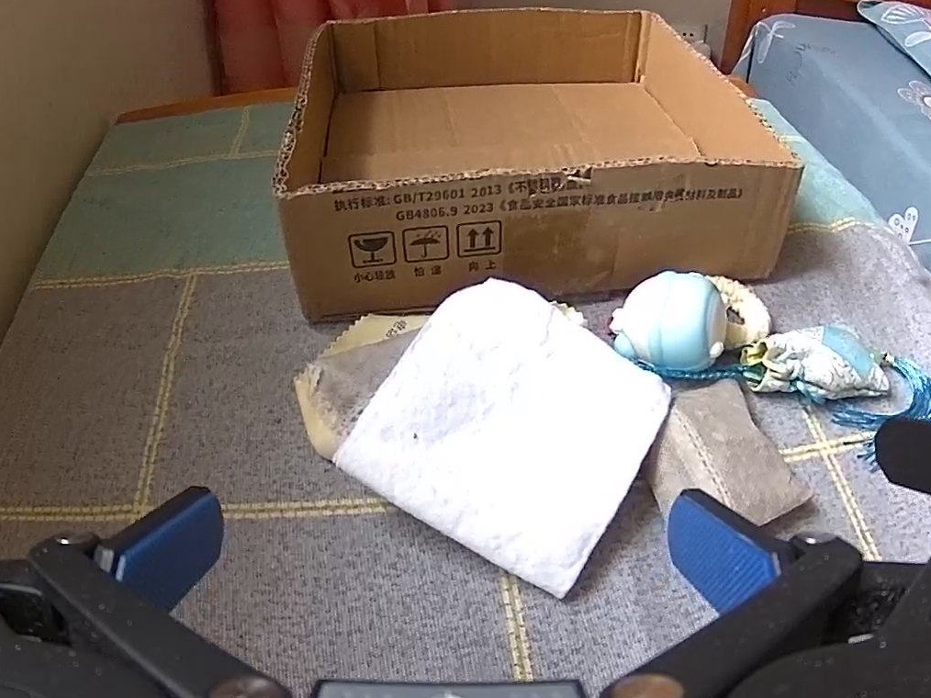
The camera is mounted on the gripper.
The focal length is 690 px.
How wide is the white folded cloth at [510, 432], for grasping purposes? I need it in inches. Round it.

4 in

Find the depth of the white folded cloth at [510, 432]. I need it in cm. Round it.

26 cm

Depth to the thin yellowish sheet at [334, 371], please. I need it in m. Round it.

0.28 m

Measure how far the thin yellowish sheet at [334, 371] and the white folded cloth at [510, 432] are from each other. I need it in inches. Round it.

3 in

